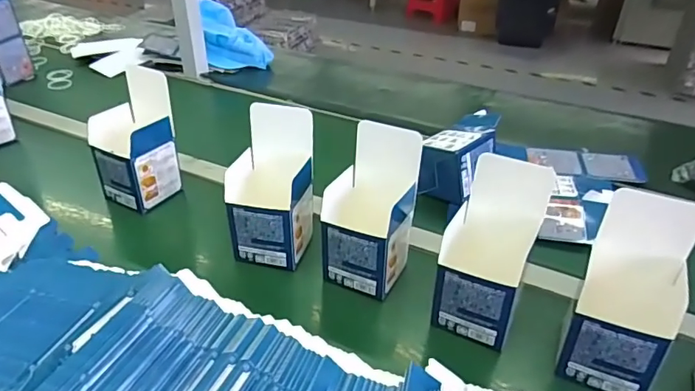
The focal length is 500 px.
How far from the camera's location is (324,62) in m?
1.246

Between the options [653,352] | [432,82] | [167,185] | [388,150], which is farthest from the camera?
[432,82]

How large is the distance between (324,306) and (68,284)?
0.282 m

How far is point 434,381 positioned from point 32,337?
319mm

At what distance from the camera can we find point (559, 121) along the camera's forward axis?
0.946 meters

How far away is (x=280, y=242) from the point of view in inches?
23.97

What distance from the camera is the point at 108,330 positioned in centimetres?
39.2

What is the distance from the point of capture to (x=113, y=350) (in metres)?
0.375

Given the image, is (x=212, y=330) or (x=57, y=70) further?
(x=57, y=70)

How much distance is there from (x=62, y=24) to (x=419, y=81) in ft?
3.257

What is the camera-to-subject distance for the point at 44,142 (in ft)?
3.025

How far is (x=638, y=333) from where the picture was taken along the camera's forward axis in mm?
444

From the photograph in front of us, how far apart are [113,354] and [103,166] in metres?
0.409

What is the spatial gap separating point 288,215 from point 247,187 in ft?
0.339

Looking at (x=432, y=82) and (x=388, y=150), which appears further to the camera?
(x=432, y=82)

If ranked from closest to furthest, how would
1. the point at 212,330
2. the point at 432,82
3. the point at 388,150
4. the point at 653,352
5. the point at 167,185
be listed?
the point at 212,330 < the point at 653,352 < the point at 388,150 < the point at 167,185 < the point at 432,82

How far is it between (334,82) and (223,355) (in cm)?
83.9

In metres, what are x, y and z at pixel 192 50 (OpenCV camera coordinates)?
(-0.334, -0.312, 1.083)

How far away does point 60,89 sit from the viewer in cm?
108.6

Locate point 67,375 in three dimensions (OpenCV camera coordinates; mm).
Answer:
(-200, 129, 360)

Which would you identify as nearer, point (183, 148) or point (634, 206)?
point (634, 206)

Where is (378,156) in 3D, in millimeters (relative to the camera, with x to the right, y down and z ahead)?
(37, -46, 593)

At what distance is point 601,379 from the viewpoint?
1.605 ft
